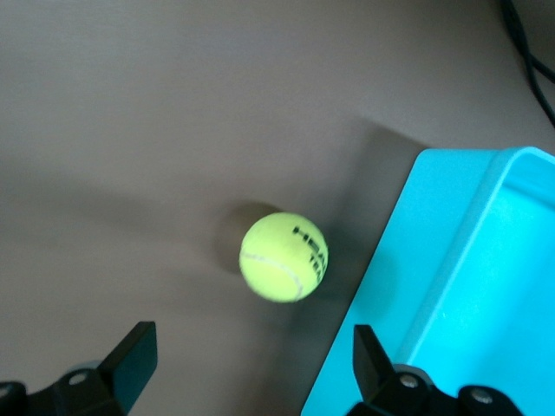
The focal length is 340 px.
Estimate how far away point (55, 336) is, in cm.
27.6
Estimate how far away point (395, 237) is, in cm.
29.6
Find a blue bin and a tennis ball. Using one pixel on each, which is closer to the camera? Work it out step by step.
Blue bin: at (467, 287), depth ~ 36.2 cm
Tennis ball: at (284, 256), depth ~ 22.8 cm
Depths: 22.8 < 36.2
Closer: tennis ball
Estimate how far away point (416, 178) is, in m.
0.29
